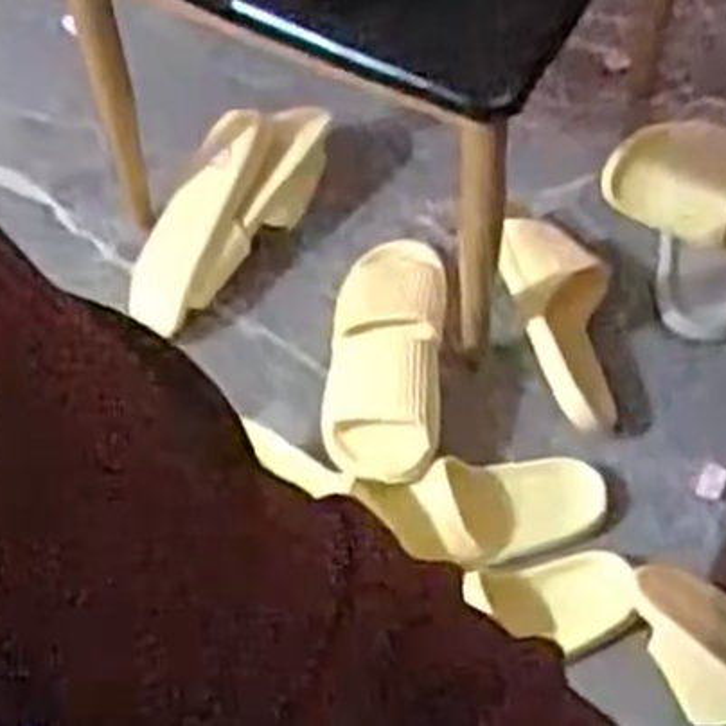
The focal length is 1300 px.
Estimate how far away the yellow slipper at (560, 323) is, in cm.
126.7
